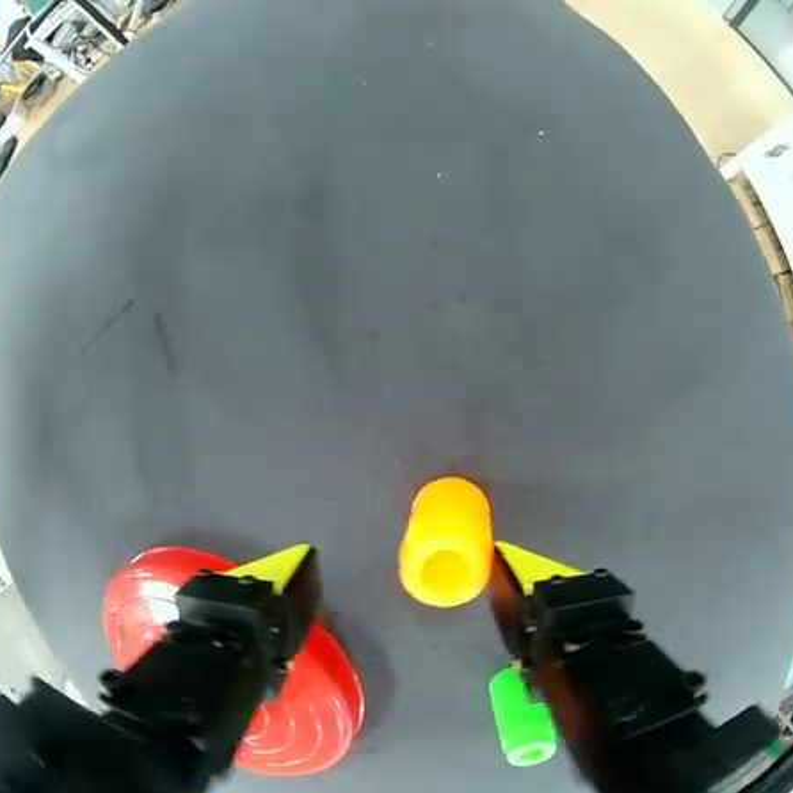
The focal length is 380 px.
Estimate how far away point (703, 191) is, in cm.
13.5
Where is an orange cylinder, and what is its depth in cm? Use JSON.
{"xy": [447, 543], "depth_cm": 10.4}
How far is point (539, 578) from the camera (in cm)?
8.9
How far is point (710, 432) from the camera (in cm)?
14.5
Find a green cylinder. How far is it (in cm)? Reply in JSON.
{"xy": [521, 715], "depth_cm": 12.7}
